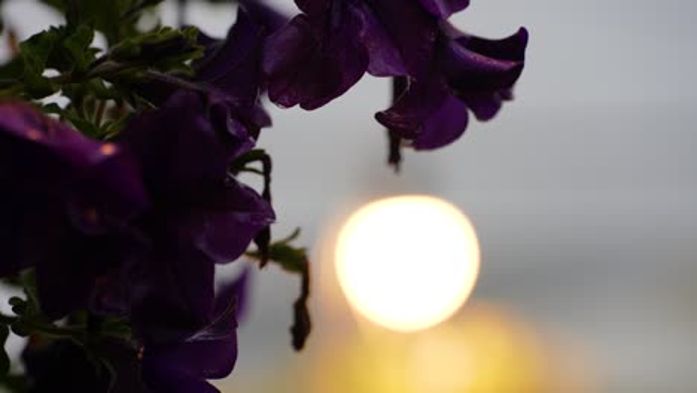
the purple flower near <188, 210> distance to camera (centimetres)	52.1
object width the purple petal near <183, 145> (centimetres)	3.0
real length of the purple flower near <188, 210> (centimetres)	6.1
